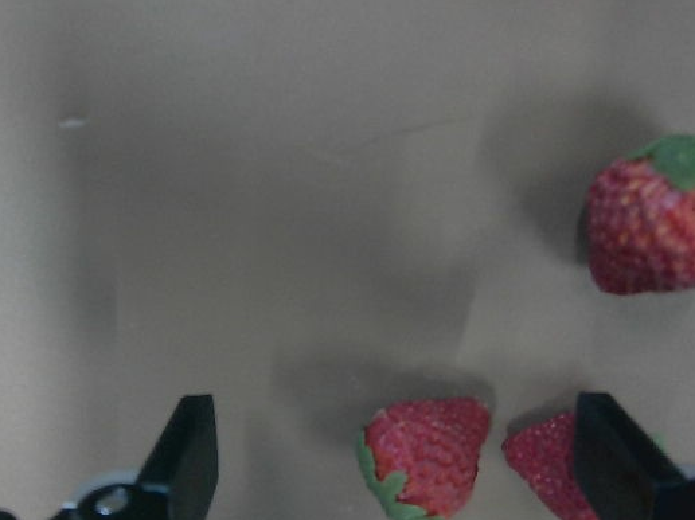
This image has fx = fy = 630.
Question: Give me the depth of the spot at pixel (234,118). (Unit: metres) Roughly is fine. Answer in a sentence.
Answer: In camera coordinates, the spot at pixel (234,118) has a depth of 0.14 metres.

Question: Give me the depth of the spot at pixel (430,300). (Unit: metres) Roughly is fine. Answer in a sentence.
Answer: In camera coordinates, the spot at pixel (430,300) has a depth of 0.16 metres.

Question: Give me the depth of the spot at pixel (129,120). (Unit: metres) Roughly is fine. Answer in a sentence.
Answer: In camera coordinates, the spot at pixel (129,120) has a depth of 0.14 metres.

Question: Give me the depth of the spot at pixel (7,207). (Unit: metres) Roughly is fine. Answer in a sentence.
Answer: In camera coordinates, the spot at pixel (7,207) has a depth of 0.15 metres.

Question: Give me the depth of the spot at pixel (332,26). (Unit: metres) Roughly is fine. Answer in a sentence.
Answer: In camera coordinates, the spot at pixel (332,26) has a depth of 0.13 metres.

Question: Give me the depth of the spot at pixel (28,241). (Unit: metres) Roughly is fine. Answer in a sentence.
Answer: In camera coordinates, the spot at pixel (28,241) has a depth of 0.16 metres.

